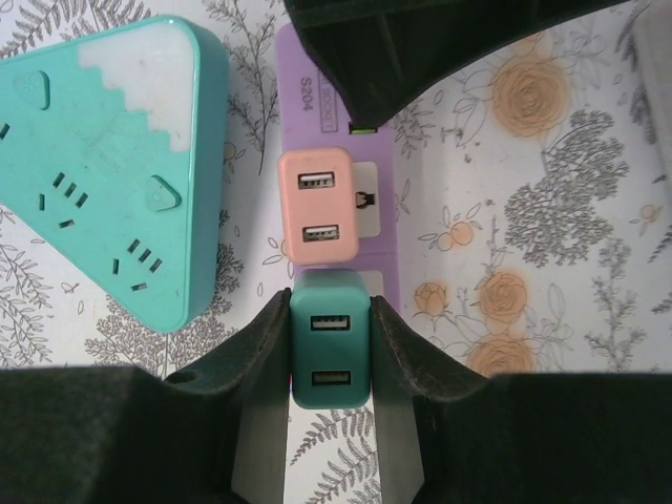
Q: Looking through the camera, how would the pink plug at [318, 205] have to move, left/right, up/down and forward/back, to end up at the teal plug at [331, 352]?
A: right 5mm, down 47mm, back 13mm
Q: Is the pink plug at [318, 205] too wide for a 46mm grip? (yes/no)
A: no
